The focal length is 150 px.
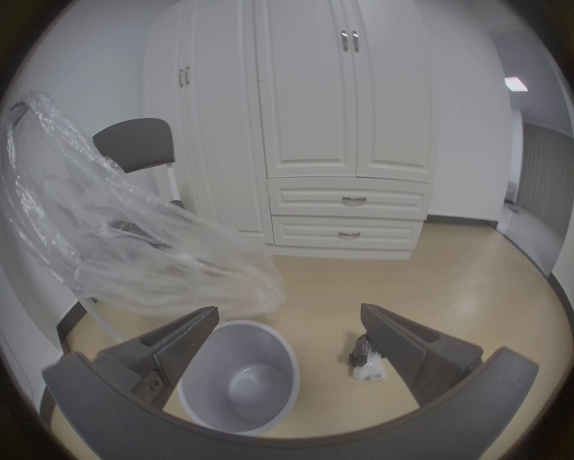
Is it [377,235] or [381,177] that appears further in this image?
[377,235]

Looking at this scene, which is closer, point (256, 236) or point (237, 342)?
point (237, 342)

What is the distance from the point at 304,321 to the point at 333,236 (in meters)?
0.432

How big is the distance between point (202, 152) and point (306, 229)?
0.669 meters

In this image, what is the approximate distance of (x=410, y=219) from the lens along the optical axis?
64.8 centimetres

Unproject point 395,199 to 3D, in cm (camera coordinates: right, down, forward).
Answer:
(49.2, -14.2, 61.6)

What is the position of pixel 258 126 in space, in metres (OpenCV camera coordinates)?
(-0.127, -0.449, 0.593)

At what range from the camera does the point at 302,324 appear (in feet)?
1.699

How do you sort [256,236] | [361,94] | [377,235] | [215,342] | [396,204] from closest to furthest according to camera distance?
1. [215,342]
2. [361,94]
3. [396,204]
4. [377,235]
5. [256,236]

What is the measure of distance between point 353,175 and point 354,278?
475mm

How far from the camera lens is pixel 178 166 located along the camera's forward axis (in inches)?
29.23

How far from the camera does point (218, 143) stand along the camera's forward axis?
65.2cm

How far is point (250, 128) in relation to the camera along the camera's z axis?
23.63 inches

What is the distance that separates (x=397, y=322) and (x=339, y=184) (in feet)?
2.146

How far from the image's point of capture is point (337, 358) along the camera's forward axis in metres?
0.393

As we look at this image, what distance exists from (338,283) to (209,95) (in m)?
1.080

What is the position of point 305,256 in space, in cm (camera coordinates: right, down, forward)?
(10.4, 15.2, 88.7)

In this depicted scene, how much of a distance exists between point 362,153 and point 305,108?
0.301 meters

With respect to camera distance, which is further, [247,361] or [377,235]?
[377,235]

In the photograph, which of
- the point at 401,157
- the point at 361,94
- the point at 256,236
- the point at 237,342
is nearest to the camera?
the point at 237,342

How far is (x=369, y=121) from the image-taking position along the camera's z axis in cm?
50.4

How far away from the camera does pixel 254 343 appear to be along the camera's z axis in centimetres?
31.9

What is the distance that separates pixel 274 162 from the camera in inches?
25.94
